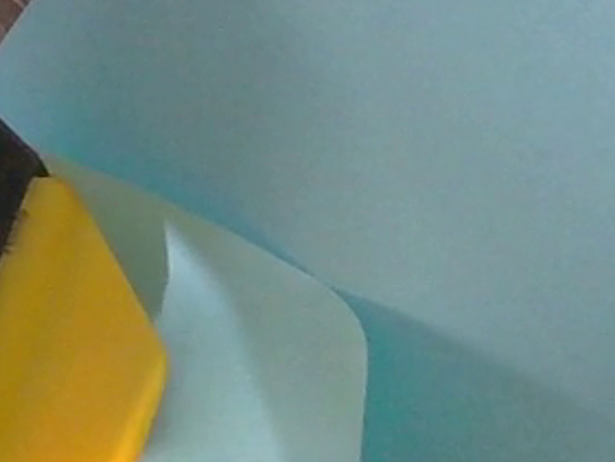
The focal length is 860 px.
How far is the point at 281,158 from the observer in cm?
10.5

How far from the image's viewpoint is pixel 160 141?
0.365 feet

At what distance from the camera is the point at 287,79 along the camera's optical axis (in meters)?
0.106

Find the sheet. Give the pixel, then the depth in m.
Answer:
(557, 44), 0.093 m

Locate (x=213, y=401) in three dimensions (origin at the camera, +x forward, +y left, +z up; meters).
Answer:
(0.104, 0.011, -0.021)

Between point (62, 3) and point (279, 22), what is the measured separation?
0.034 metres

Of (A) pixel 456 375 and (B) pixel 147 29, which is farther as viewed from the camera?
(B) pixel 147 29

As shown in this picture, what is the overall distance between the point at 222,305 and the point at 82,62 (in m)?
0.040

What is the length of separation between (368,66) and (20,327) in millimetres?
51

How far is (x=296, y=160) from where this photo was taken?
10.4cm

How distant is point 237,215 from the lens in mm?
106

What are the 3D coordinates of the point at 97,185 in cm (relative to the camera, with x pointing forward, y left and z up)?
(11.4, 2.8, 0.6)

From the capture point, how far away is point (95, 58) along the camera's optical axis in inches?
4.60

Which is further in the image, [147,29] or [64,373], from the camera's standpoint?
[147,29]

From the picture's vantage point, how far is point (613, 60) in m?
0.091

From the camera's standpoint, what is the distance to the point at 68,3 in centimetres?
12.0

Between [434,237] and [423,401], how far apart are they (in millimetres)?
18

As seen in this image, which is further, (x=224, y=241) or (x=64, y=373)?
(x=224, y=241)
